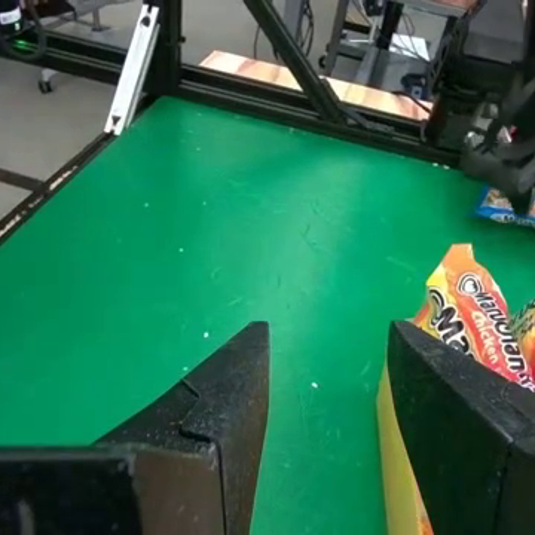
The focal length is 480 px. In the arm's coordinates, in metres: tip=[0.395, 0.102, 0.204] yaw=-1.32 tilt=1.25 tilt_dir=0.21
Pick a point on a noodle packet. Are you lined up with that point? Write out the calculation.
Noodle packet: pixel (464, 312)
Going straight down, the gripper lands: below the picture
Gap right in the picture: about 0.085 m
Gap up in the picture: about 0.100 m
Picture right, in the arm's axes = (cos(yaw), sin(yaw)) = (cos(-1.32), sin(-1.32)) = (0.248, -0.969)
Picture up, in the arm's axes = (-sin(yaw), cos(yaw)) = (0.969, 0.248)
Move = gap right * picture right + gap up * picture up = 0.085 * (0.248, -0.969) + 0.100 * (0.969, 0.248) = (0.118, -0.058) m
Goal = tip + move = (0.395, 0.102) + (0.118, -0.058) = (0.513, 0.044) m
Length of the move = sqrt(0.118^2 + (-0.058)^2) = 0.131 m
Lined up (within 0.02 m)? 0.131 >= 0.02, so no
